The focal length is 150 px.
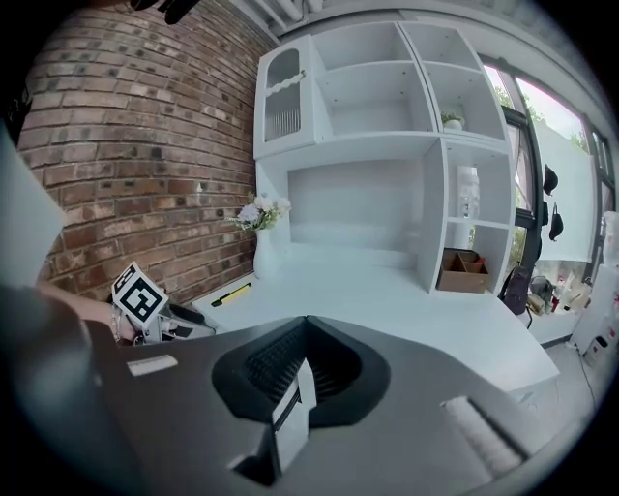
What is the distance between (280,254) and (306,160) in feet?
1.65

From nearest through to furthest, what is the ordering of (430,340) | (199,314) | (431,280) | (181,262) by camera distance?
1. (430,340)
2. (199,314)
3. (431,280)
4. (181,262)

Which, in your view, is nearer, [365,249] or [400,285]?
[400,285]

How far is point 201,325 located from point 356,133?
35.52 inches

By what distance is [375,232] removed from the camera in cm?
74.3

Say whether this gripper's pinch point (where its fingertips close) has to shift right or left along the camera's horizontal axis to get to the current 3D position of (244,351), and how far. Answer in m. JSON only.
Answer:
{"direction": "left", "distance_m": 0.025}

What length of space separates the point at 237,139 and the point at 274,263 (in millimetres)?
640

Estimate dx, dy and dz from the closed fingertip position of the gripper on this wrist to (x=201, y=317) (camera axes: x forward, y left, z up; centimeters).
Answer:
(17.7, 24.7, -11.8)

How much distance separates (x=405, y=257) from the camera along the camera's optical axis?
611mm

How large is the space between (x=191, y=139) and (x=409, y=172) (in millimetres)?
985

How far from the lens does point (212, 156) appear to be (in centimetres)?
50.2

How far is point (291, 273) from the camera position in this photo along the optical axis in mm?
629

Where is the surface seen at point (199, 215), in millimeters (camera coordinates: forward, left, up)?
(500, 433, 120)

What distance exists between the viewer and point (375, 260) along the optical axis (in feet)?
2.21

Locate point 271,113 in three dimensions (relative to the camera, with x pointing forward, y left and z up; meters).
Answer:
(0.488, 0.157, 0.563)

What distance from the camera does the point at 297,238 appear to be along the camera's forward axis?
37.25 inches

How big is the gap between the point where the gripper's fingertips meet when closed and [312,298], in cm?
35.1

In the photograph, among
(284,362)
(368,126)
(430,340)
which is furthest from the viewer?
(368,126)

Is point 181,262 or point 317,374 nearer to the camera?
point 317,374

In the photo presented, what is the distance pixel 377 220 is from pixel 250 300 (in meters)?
0.70

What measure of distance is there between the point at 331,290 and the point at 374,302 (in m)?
0.15

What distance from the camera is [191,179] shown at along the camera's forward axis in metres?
0.44

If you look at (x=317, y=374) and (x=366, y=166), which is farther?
(x=366, y=166)

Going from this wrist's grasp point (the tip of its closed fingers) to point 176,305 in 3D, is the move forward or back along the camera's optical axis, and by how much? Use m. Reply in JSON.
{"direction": "forward", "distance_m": 0.145}

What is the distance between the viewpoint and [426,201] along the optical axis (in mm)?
484

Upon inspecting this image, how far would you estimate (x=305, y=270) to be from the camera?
25.95 inches

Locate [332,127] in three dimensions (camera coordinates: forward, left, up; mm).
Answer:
(586, -117, 570)
